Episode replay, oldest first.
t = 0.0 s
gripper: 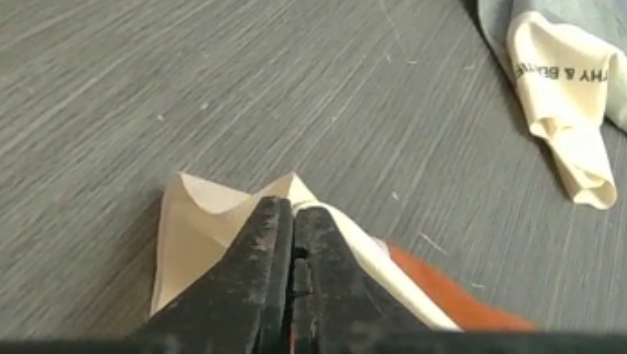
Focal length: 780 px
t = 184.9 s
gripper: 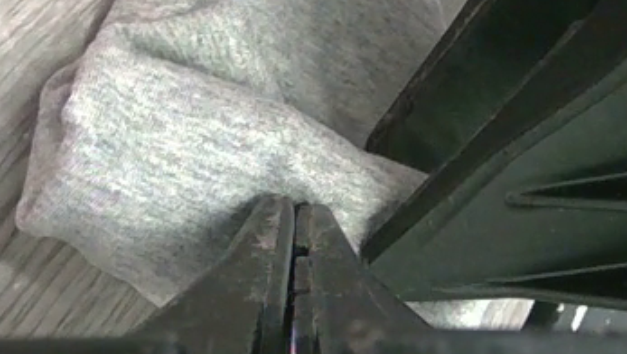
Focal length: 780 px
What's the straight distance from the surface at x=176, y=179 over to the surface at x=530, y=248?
6.4 cm
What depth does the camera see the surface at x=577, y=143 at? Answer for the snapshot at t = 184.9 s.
12.4 cm
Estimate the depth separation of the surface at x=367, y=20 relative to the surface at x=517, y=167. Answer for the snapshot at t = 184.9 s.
5.7 cm
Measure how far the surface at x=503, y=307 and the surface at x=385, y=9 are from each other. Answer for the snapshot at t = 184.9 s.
8.8 cm
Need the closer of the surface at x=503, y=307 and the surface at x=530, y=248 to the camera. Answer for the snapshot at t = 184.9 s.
the surface at x=530, y=248
